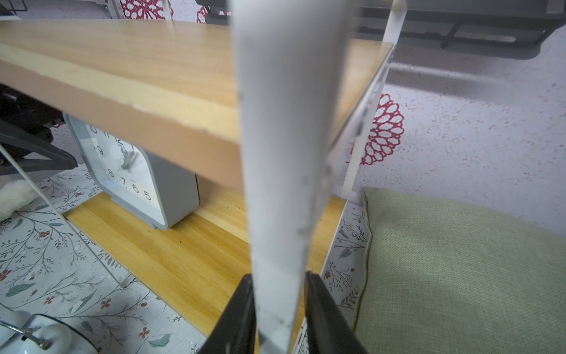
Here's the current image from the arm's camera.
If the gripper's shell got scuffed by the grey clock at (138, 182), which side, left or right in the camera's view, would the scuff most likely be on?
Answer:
left
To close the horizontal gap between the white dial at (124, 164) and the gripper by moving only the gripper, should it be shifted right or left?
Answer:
left
